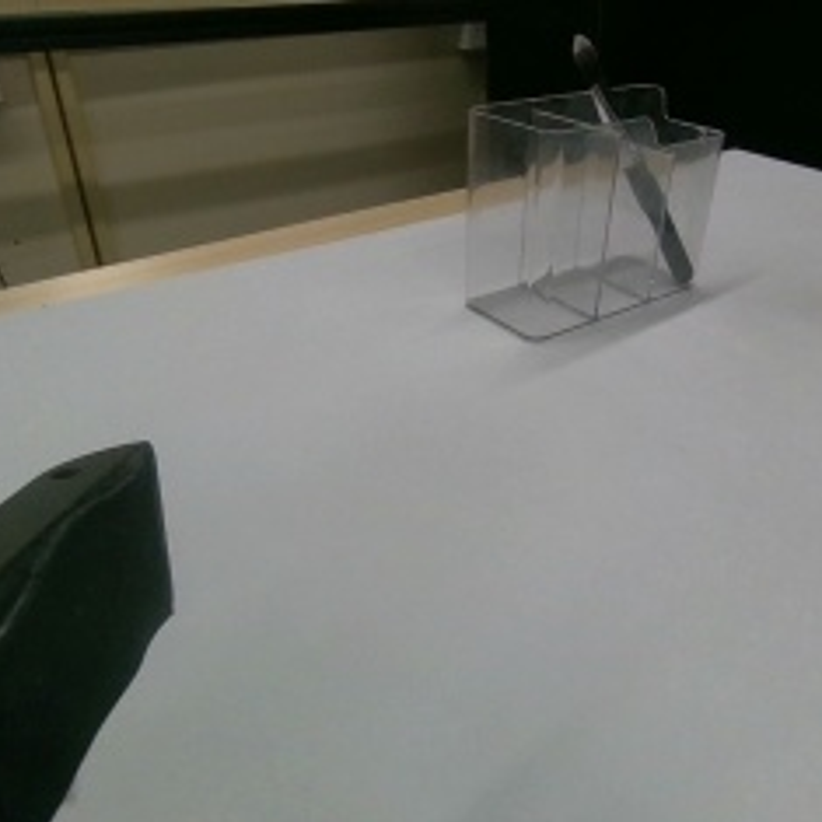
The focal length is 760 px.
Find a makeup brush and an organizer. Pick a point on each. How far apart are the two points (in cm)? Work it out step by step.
Makeup brush: pixel (652, 197), depth: about 37.2 cm
Organizer: pixel (589, 187), depth: about 34.4 cm
Gap in the image plane: about 3.6 cm
Depth gap = 37.2 - 34.4 = 2.8 cm
Total distance = sqrt(gap in the image plane^2 + depth gap^2) = sqrt(3.6^2 + 2.8^2) = 4.6 cm
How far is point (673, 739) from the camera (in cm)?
19.2
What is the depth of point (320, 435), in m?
0.304
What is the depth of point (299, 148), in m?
1.610
